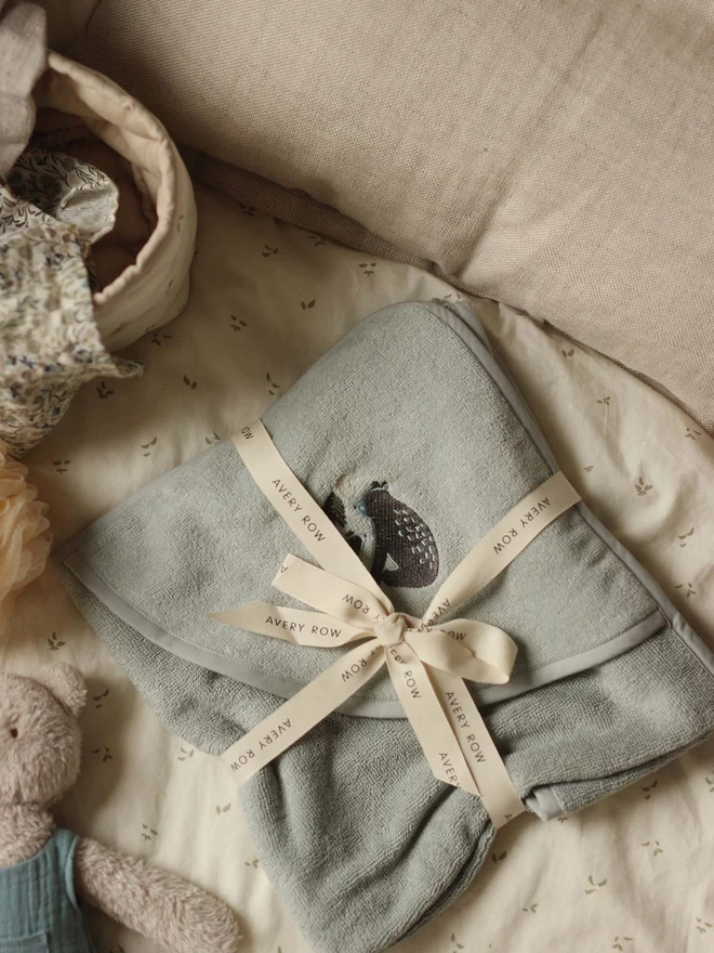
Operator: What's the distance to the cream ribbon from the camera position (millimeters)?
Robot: 764 millimetres
